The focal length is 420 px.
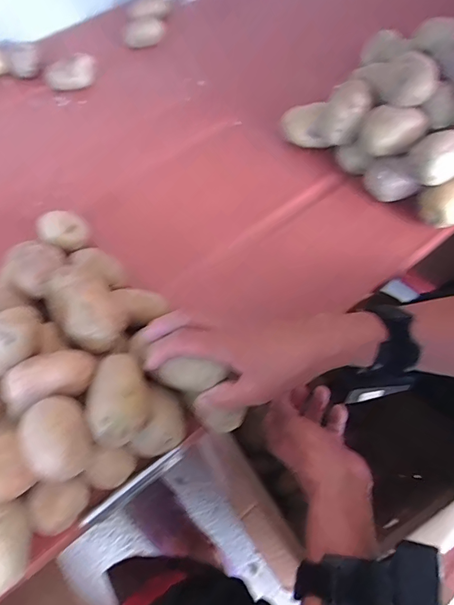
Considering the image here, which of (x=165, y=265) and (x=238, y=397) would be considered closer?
(x=238, y=397)

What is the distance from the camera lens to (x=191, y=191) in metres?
0.630

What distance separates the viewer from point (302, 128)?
0.570 meters

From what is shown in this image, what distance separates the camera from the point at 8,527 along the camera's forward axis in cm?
33.0

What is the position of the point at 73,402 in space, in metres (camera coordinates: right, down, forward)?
(-0.130, 0.085, 0.354)

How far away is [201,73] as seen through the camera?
0.707m

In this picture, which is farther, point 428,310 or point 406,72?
point 406,72

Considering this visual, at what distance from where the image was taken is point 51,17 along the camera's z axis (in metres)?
0.810

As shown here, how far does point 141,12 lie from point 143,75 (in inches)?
5.88

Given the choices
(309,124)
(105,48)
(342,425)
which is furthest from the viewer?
(105,48)

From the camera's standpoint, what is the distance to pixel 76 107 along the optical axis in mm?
678

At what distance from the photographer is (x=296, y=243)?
571 mm

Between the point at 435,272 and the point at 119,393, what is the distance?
67.5cm

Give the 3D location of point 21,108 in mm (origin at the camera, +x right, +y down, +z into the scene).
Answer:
(-331, -314, 674)

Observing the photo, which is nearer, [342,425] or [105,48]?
[342,425]

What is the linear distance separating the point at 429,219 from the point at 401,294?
1.259 feet

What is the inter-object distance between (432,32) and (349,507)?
525mm

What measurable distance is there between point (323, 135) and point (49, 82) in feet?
1.522

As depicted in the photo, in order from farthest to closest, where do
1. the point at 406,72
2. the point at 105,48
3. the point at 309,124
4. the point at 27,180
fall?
1. the point at 105,48
2. the point at 27,180
3. the point at 309,124
4. the point at 406,72

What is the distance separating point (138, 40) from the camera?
2.435 ft

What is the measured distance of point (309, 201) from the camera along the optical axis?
1.724ft

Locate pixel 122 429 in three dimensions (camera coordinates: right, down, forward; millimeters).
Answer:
(-84, 102, 335)

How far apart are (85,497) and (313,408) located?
23.8 centimetres
